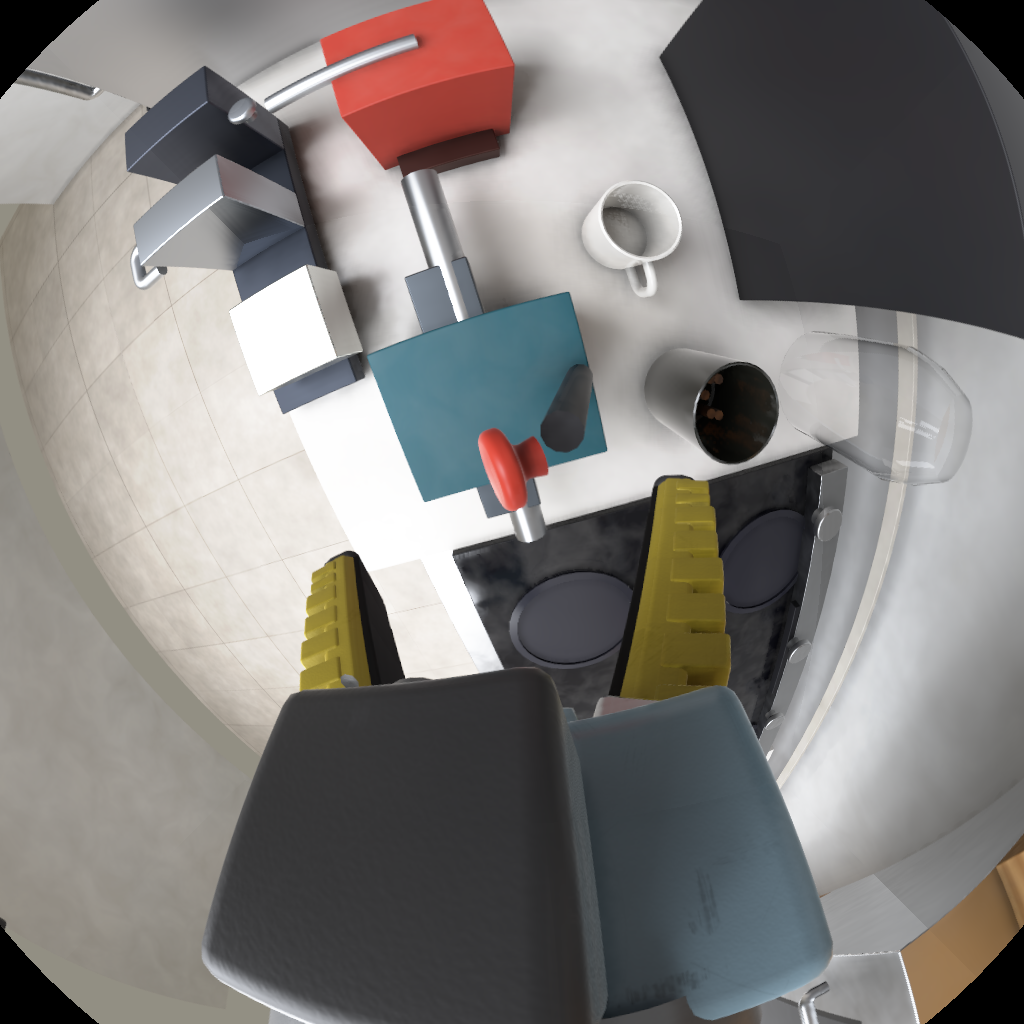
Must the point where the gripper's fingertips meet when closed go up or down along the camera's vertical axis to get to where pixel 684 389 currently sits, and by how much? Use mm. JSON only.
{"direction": "up", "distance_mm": 132}

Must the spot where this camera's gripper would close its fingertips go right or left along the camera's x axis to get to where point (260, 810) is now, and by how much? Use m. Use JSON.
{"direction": "left", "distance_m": 0.021}

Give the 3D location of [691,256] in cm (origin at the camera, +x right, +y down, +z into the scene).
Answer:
(21.8, -31.0, 37.7)

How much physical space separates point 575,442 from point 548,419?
0.017m

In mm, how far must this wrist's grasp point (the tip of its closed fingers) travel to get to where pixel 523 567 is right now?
417

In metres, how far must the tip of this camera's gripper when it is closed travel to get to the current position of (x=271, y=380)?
0.333

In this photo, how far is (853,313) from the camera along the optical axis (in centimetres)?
39.2

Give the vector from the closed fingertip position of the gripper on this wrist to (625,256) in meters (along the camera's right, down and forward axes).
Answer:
(0.109, -0.254, 0.168)

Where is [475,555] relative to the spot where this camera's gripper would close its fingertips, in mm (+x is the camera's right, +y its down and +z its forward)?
(-48, 47, 399)

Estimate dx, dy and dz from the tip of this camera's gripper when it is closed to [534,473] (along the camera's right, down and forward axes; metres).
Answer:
(0.011, -0.029, 0.021)

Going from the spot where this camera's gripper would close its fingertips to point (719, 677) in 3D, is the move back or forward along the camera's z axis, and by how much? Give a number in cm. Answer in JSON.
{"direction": "back", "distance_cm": 8.1}

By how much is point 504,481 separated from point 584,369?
0.572 feet

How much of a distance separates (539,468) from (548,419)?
3.7 cm

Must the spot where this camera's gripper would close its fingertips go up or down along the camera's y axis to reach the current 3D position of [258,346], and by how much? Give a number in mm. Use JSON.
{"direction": "up", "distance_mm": 175}

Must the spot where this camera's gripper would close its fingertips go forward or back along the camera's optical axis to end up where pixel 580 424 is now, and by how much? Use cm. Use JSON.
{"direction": "forward", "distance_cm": 4.3}

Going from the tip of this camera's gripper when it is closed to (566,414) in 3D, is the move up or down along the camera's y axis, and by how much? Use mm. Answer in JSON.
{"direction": "up", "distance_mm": 59}

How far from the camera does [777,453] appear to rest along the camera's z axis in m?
0.497

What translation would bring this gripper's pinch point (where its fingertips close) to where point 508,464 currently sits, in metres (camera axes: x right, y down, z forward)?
(0.000, -0.031, 0.006)

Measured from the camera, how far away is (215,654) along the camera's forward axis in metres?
1.925

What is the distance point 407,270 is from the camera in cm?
38.2
